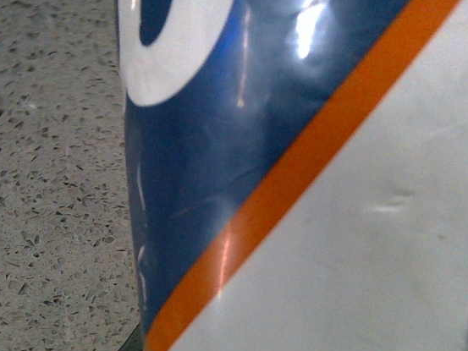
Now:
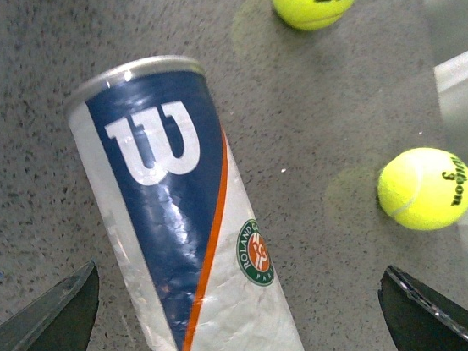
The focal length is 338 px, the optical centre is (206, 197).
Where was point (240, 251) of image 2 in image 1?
moved
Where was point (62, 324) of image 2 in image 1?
on the gripper
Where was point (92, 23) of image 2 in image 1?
out of view
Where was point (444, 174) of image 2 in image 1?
out of view
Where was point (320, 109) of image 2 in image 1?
out of view
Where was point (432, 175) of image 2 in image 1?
out of view
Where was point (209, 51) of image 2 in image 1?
out of view
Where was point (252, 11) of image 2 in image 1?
out of view
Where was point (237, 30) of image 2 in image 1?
out of view
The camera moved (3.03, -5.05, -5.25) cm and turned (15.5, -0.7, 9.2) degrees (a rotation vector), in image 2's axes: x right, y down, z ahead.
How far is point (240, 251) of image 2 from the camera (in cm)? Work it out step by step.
Match in image 1: it moved, so can't triangulate
Depth ≈ 13.7 cm
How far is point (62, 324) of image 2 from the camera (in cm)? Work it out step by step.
Match in image 1: it moves with the camera, so can't triangulate
Depth ≈ 7.9 cm
